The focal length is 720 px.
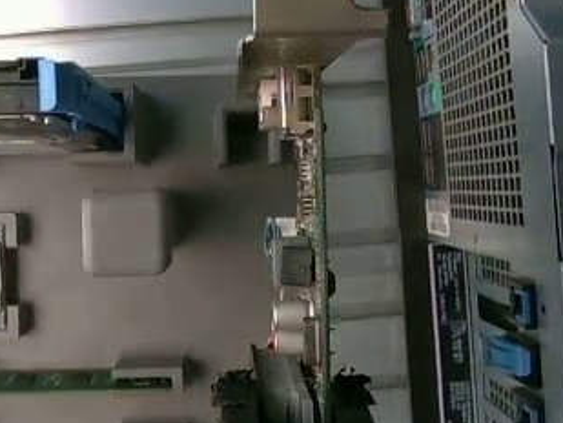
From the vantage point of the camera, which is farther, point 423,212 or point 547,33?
point 423,212

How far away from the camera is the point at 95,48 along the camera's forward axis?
38.0cm

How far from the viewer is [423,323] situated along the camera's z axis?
0.38m

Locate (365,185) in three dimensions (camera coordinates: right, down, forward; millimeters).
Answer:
(45, -14, 389)

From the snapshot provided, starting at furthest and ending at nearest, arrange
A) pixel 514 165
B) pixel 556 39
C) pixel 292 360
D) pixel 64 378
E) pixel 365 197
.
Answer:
pixel 365 197
pixel 64 378
pixel 514 165
pixel 556 39
pixel 292 360

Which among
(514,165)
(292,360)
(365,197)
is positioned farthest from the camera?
(365,197)

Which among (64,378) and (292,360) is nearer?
(292,360)

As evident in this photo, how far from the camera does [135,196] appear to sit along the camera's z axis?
0.24 m

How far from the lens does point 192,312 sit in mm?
382

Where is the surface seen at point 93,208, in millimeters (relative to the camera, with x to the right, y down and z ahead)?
(-63, -1, 238)

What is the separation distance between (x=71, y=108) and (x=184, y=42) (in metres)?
0.16

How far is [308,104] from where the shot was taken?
0.481 feet

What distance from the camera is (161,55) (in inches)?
15.04

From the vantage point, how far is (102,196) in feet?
0.78

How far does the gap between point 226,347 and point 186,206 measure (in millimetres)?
78

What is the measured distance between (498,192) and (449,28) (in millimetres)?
85

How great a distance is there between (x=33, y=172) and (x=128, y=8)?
0.10 meters

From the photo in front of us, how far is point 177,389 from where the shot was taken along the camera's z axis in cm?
35.7

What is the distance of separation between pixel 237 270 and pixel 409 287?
0.295ft

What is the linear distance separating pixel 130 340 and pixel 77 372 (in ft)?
0.10

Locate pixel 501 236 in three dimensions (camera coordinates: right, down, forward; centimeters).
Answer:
(8.2, 0.9, 27.2)

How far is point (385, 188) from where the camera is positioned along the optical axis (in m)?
0.39
